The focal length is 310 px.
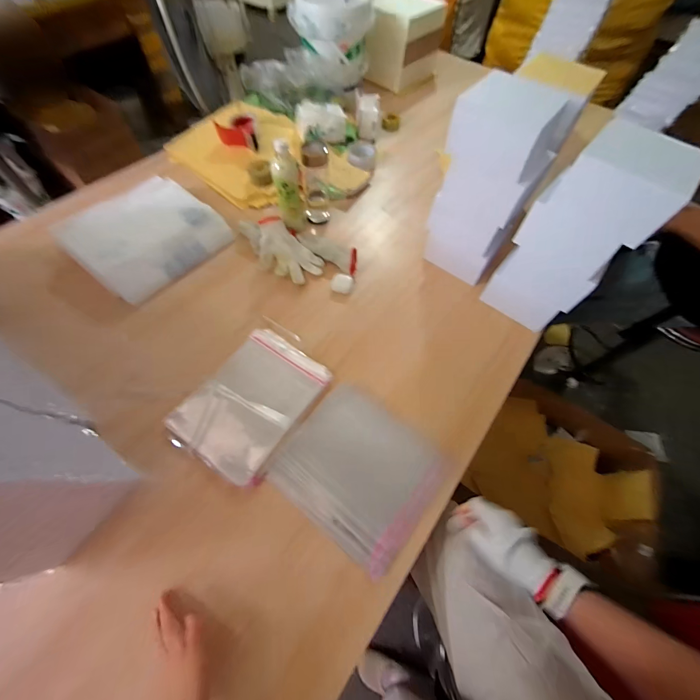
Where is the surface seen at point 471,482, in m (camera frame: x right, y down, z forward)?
(0.417, 0.452, 1.065)

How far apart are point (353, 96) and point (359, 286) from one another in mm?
826

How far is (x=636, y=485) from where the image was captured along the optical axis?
901mm

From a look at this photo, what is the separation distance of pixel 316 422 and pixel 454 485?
267 millimetres

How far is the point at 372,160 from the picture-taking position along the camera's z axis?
978 mm

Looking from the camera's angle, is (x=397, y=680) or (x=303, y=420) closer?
(x=303, y=420)

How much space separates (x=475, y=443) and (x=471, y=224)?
44.9cm

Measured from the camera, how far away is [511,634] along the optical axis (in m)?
0.450

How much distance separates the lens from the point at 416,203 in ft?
2.916

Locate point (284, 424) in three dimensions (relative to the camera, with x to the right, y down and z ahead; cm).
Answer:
(-12.0, 13.7, 57.4)

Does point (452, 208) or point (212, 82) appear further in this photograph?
point (212, 82)

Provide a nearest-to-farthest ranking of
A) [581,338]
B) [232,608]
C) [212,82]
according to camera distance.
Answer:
1. [232,608]
2. [212,82]
3. [581,338]

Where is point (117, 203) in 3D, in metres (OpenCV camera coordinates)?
(-0.500, -0.315, 0.669)

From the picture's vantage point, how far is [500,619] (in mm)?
454

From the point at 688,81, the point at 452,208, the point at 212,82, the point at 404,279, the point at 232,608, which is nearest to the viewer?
the point at 232,608

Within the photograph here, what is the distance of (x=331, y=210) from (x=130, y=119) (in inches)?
82.65

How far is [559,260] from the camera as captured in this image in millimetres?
573

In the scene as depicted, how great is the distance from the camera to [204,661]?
418mm

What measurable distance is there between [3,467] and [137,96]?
2.618m

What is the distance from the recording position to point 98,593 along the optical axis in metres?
0.456

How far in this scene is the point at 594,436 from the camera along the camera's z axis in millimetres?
1009

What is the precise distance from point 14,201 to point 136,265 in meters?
1.836
